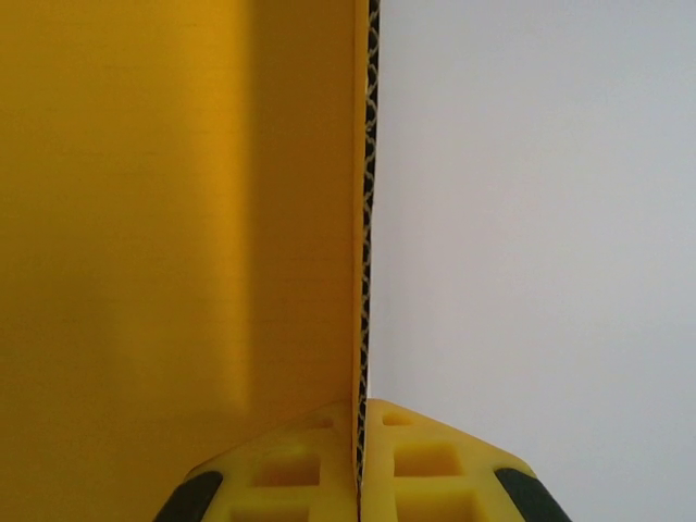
How far back from the lens is point (372, 425)?
1) 7.5 cm
2) 3.6 cm
1
Estimate the distance that separates point (240, 482) and point (372, 425).
1) 1.4 cm
2) 2.4 cm
2
Tell me if point (268, 338) is farther away than point (330, 455).
1) No
2) Yes
2
how far between point (374, 420) and point (13, 223)
1) 18.8 cm
2) 9.6 cm
2
Guess how far point (109, 336) is from the lens.
1) 22.1 cm
2) 10.6 cm
2
Find the distance between point (240, 482) and the camera.
1) 6.2 cm
2) 3.9 cm
1
Is point (374, 420) more remote from the camera than point (13, 223)?
1) Yes
2) No
2
